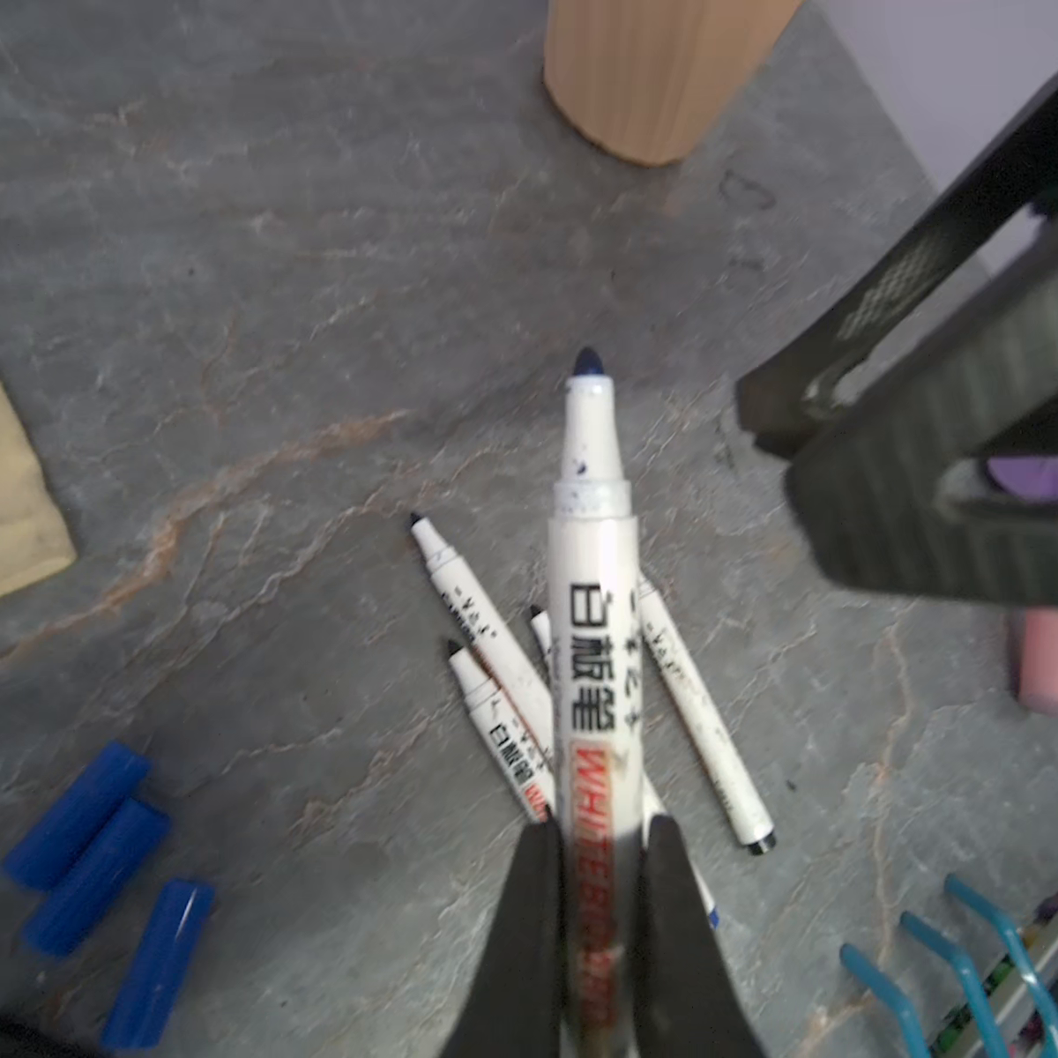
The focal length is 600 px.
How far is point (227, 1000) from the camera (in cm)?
16.6
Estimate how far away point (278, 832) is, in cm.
18.4
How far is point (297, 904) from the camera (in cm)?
17.9
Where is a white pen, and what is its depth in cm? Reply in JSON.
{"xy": [595, 531], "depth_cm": 7.8}
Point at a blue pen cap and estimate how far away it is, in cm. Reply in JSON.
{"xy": [42, 857], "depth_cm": 15.3}
